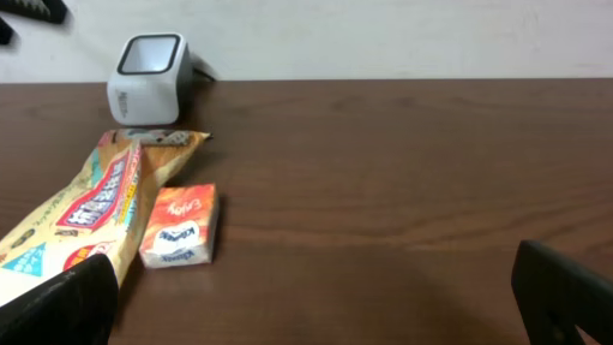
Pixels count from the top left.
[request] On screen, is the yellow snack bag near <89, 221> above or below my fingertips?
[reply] Above.
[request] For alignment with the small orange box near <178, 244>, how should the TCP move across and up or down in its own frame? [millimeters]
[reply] Left: 96mm / down: 117mm.
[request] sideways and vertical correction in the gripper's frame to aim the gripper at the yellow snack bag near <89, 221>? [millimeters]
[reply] Left: 170mm / down: 110mm.
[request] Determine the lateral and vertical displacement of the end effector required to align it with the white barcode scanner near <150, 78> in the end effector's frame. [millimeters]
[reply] Left: 193mm / down: 55mm.
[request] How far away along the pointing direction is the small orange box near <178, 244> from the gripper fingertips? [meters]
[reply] 0.159m.
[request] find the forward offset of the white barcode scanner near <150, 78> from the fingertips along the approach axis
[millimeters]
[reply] 392mm.
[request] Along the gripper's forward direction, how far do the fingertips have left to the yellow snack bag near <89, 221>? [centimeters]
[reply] 17.5cm.
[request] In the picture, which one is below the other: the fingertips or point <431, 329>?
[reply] Point <431, 329>.
